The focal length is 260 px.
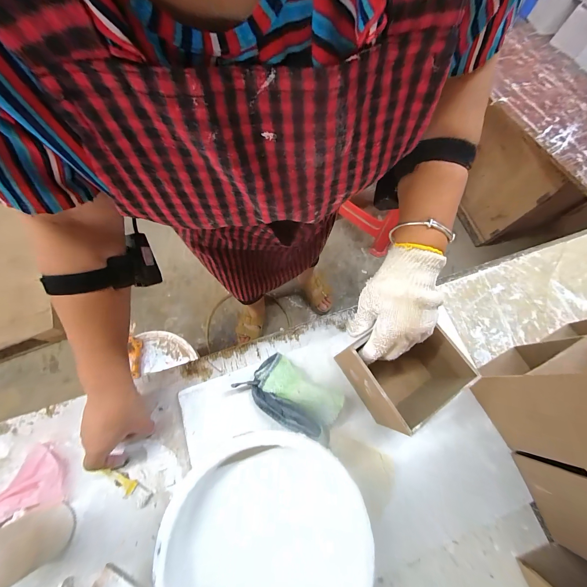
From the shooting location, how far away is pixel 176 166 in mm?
179

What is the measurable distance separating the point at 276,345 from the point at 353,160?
0.298 m

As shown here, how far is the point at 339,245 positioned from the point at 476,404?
955 millimetres

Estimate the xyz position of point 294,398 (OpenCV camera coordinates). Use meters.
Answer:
(0.001, 0.138, 0.340)

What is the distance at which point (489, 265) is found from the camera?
0.489 metres

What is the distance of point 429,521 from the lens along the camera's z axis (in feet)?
1.174

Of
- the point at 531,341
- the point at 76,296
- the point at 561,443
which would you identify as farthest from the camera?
the point at 531,341

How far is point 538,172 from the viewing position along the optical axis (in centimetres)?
95.5

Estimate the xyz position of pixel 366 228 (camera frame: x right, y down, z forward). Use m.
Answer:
(0.326, -0.292, 1.157)

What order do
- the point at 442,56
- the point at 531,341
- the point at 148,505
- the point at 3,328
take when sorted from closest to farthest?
the point at 442,56, the point at 148,505, the point at 531,341, the point at 3,328

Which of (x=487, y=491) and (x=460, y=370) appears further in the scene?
(x=487, y=491)

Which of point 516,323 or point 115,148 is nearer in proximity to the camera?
point 115,148

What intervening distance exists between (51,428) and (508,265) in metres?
0.792

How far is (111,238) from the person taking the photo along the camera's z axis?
285 millimetres

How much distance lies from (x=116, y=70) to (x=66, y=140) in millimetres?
57

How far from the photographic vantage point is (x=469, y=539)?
352 mm

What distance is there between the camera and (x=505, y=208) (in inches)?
42.35

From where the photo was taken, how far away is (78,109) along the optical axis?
0.141 m

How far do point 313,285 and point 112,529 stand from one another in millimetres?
897

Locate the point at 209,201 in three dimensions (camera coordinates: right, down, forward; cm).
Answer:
(-6.7, -7.3, 20.7)

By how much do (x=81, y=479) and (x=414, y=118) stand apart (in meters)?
0.564

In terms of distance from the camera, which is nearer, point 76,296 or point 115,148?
point 115,148

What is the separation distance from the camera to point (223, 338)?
1.111 metres
